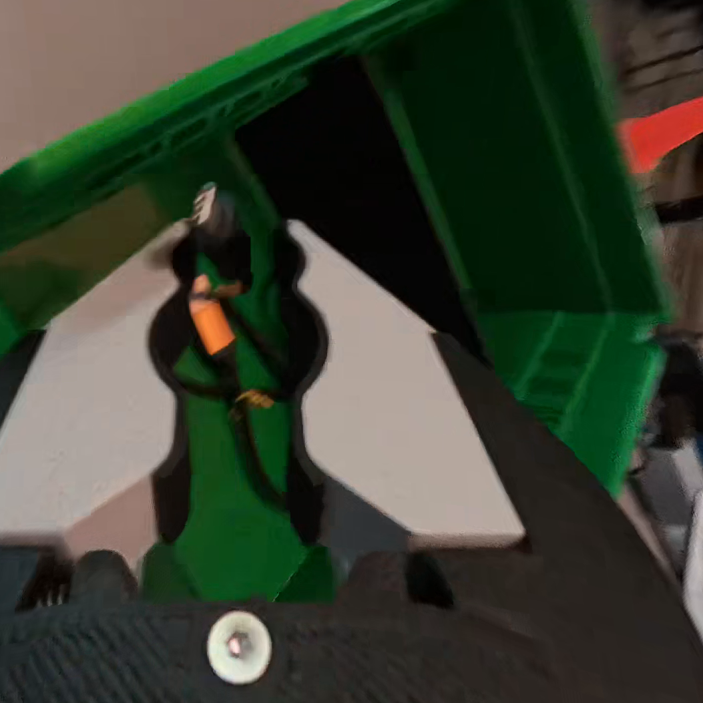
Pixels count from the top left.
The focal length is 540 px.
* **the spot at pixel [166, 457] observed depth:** 7.1cm
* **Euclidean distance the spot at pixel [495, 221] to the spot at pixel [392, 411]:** 28.4cm
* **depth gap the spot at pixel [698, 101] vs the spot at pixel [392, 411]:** 275.9cm
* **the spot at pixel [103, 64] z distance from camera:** 17.5cm
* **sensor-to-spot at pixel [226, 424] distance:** 22.6cm
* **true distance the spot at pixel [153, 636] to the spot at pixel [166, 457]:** 2.4cm
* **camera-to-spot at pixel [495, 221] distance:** 34.2cm
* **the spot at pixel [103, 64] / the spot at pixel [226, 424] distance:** 15.2cm
